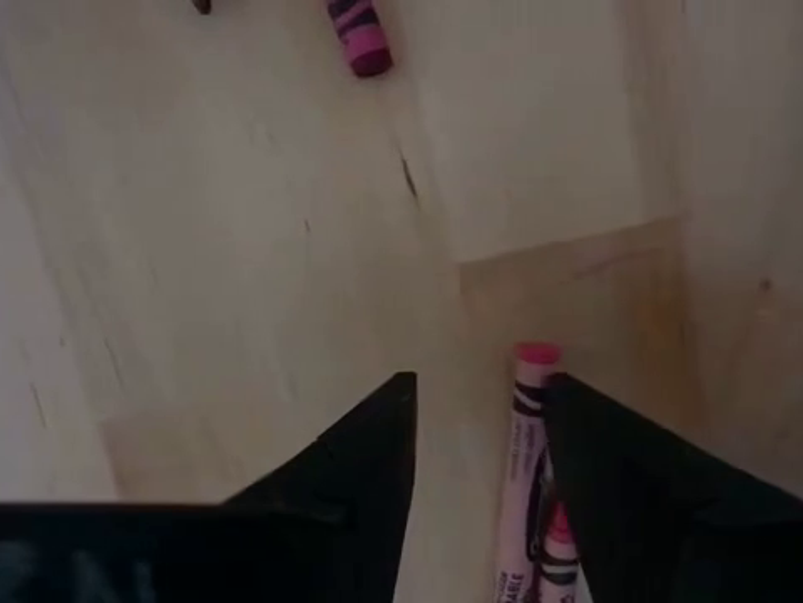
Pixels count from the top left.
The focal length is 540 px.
Question: left or right of the gripper, the pink crayon at pixel [536, 354]?
Answer: Right.

